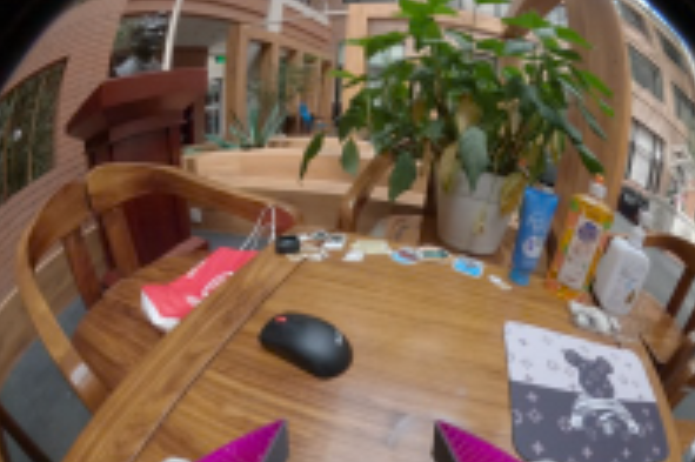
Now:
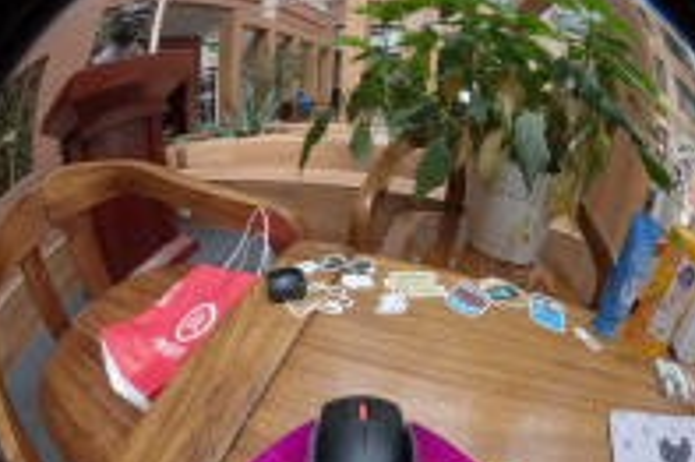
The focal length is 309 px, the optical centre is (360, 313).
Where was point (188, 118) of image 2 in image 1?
[195, 129]
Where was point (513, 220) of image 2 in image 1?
[471, 216]
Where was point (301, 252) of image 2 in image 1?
[298, 230]
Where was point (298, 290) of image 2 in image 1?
[294, 248]
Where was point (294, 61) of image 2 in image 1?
[297, 76]
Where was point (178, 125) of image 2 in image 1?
[186, 135]
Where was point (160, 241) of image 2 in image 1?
[175, 240]
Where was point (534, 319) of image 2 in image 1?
[455, 269]
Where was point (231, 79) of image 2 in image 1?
[236, 92]
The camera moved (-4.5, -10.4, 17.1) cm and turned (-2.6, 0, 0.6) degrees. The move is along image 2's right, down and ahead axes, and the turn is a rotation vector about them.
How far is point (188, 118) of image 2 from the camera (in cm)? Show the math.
In image 1: (195, 129)
Lens distortion: too large to triangulate
Depth ≈ 435.8 cm
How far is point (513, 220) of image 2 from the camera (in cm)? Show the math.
In image 1: (471, 216)
Lens distortion: too large to triangulate
Depth ≈ 66.2 cm
